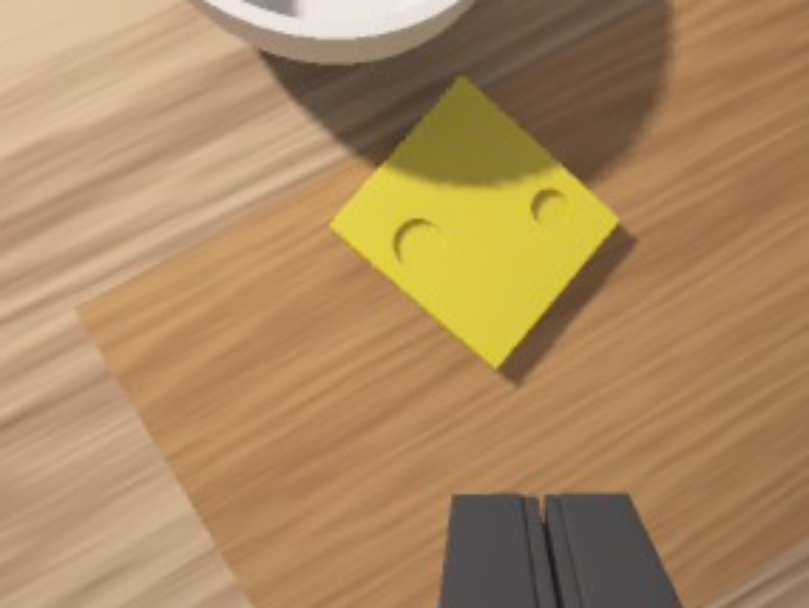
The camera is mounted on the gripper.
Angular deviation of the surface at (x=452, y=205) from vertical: 90°
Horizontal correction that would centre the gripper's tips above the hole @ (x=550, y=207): 8.1 cm
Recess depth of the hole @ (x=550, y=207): 0.4 cm
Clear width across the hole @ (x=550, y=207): 1.4 cm
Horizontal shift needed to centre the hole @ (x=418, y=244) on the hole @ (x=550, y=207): 4.9 cm
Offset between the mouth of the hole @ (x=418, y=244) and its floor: 0.3 cm
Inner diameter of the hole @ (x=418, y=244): 1.8 cm
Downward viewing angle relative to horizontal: 86°
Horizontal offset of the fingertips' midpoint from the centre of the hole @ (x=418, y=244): 5.4 cm
